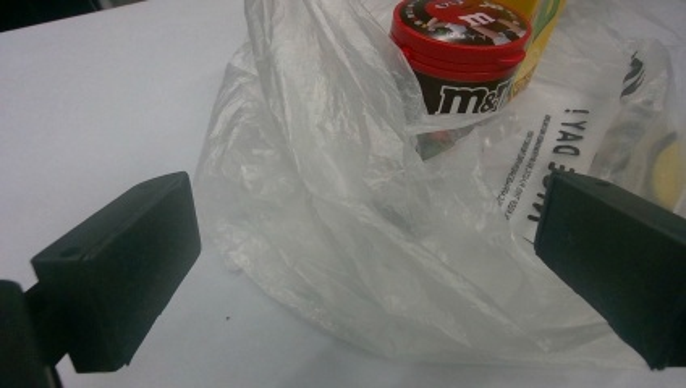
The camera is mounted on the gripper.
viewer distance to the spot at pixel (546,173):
20.0 cm
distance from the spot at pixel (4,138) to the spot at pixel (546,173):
31.9 cm
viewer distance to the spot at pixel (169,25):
33.0 cm
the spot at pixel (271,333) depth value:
13.6 cm
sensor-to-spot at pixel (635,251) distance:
6.1 cm
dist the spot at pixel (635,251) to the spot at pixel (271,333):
11.8 cm
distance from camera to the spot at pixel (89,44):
29.7 cm
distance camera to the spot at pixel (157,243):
7.2 cm
